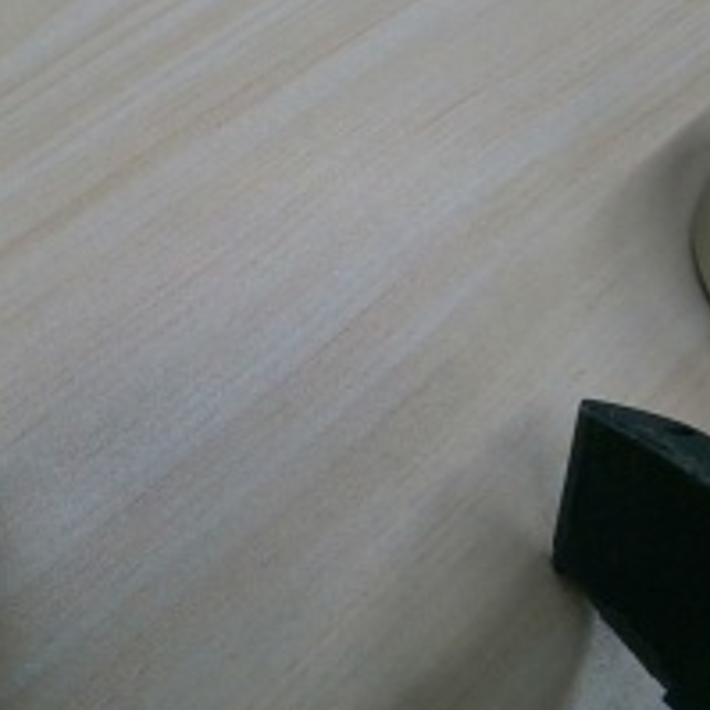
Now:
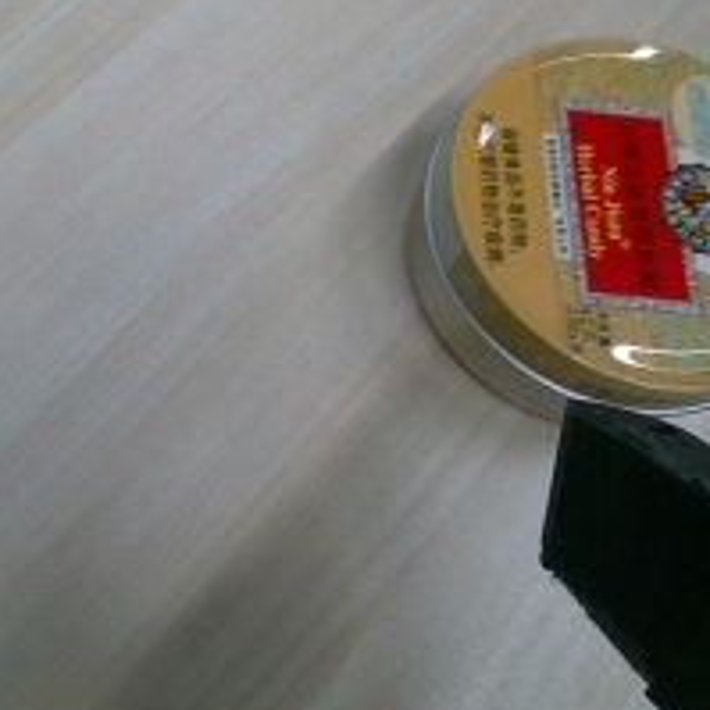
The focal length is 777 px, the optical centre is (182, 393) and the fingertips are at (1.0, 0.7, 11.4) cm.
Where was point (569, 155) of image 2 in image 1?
out of view
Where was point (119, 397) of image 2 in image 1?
[351, 392]
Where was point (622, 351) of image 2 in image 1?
out of view
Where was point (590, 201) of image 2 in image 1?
out of view
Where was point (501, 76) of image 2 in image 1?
out of view
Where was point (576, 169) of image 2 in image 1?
out of view
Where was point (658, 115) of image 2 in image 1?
out of view
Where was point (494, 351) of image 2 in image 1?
out of view
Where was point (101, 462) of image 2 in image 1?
[330, 463]
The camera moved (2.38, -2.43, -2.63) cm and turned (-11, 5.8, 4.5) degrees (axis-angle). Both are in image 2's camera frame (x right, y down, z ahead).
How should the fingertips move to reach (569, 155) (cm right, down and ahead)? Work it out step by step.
Match in image 1: out of view, so can't triangulate
Depth by eye ~ 13.5 cm
Right of the camera = (x - centre x) * depth / focal length = (569 - 182) * 13.5 / 777 = 6.7 cm
Down from the camera = (y - centre y) * depth / focal length = (155 - 393) * 13.5 / 777 = -4.1 cm
From the fingertips = (right, down, depth) - fingertips = (6.7, -4.1, 13.5) - (1.0, 0.7, 11.4) = (5.7, -4.8, 2.1) cm
If I closed now, would that point be between the fingertips? no
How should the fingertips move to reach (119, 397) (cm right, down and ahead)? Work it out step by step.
Match in image 1: (351, 392)
Lens distortion: small
Corrected for the turn = (351, 392) rotated by (11, -5.8, -4.5) degrees = (266, 232)
Parallax in y = 232 - 397 = -165 px
Pixels from centre = 232 - 393 = -161 px
Depth = (focal length * move down - pixels from centre * move ahead) / parallax = (777 * (-2.43) - (-161) * (-2.63)) / (-165) = (-1888.11 - 423.43) / (-165) = -2311.54 / (-165) = 14.0 cm
Right of the camera = (x - centre x) * depth / focal length = (119 - 182) * 14.0 / 777 = -1.1 cm
Down from the camera = (y - centre y) * depth / focal length = (397 - 393) * 14.0 / 777 = 0.1 cm
From the fingertips = (right, down, depth) - fingertips = (-1.1, 0.1, 14.0) - (1.0, 0.7, 11.4) = (-2.1, -0.6, 2.6) cm
If I closed now, would that point be between the fingertips? no
